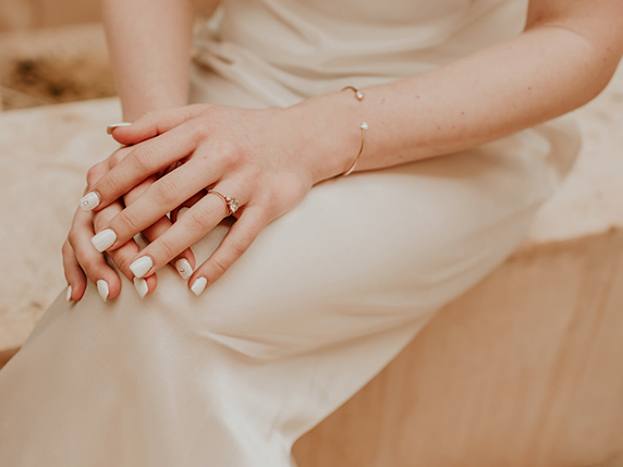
[request] Is the gold bracelet seen at (362, 135) more than 60 inches from where the picture was taken?
[reply] Nope
[request] From where this photo was taken, how far away is the point at (304, 162) (inches)?
[reply] 30.3 inches
[request] The gold bracelet seen at (362, 135) from the point at (304, 162), distance (inches)?
[reply] 2.0 inches
[request] If you measured straight from the point at (244, 8) to the point at (454, 384) with a ruler, what would you get (inches)?
[reply] 15.9 inches
[request] What distance separates the point at (559, 249) from the camera (inches)?
[reply] 39.3 inches
[request] Is the point at (244, 8) out past 68 inches from the camera?
[reply] Nope
